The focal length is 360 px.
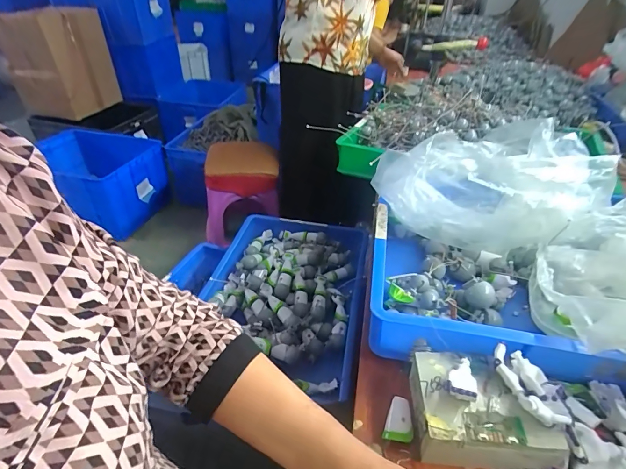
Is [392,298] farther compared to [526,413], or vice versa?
[392,298]

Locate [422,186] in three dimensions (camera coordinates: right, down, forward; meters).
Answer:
(0.175, -0.077, 0.575)

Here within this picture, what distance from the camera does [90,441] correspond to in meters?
0.18

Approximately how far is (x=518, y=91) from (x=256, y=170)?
95.1 cm

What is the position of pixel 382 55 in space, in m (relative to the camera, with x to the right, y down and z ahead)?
(0.292, -0.757, 1.516)

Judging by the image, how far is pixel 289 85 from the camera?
1.32m

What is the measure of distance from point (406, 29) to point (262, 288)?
2247 millimetres

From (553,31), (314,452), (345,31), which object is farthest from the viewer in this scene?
(553,31)

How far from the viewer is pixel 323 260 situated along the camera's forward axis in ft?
3.39

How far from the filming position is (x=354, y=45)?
116.8 cm

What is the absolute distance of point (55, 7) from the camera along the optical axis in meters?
2.02

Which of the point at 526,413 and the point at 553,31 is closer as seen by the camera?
the point at 526,413

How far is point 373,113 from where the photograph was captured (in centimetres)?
95.2

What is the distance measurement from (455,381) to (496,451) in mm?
65

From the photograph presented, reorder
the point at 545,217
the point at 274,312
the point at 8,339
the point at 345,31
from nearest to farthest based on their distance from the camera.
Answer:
the point at 8,339, the point at 545,217, the point at 274,312, the point at 345,31

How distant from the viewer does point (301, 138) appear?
5.164ft

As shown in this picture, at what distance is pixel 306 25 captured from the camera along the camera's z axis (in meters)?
1.15

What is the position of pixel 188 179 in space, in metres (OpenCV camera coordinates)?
(-0.697, -0.309, 1.994)

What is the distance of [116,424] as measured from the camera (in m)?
0.19

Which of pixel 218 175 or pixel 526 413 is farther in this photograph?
pixel 218 175

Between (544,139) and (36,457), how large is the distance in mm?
622

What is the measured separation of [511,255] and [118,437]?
1.888 feet
